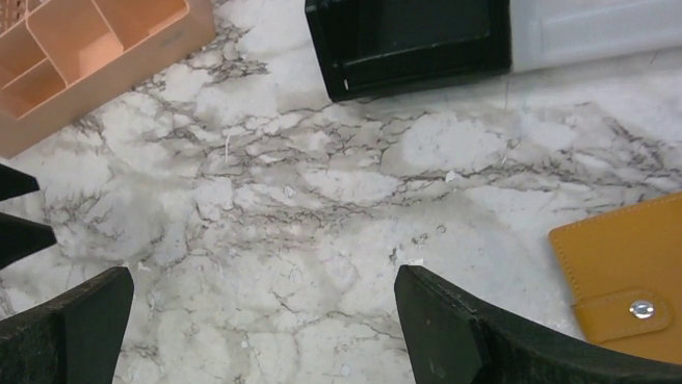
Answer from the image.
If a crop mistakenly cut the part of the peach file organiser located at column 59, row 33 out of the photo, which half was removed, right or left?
left
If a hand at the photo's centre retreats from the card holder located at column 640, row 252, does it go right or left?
left
